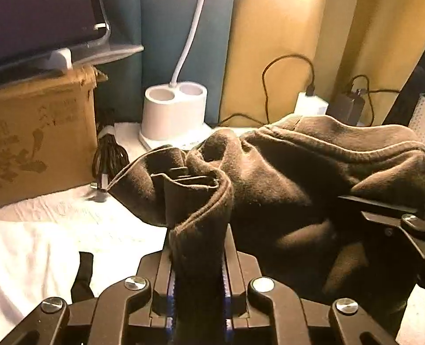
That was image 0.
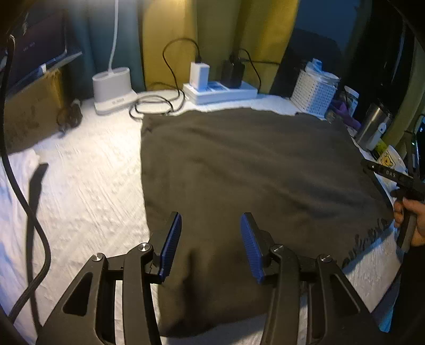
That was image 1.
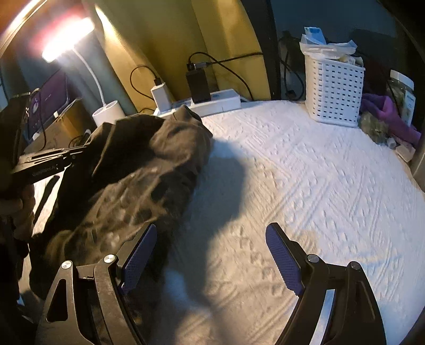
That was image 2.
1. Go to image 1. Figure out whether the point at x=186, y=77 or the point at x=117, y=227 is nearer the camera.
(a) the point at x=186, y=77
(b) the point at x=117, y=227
b
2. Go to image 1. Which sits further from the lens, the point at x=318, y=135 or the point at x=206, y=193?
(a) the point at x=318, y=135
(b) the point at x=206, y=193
a
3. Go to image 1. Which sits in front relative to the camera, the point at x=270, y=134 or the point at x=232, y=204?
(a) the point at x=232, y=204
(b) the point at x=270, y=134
a
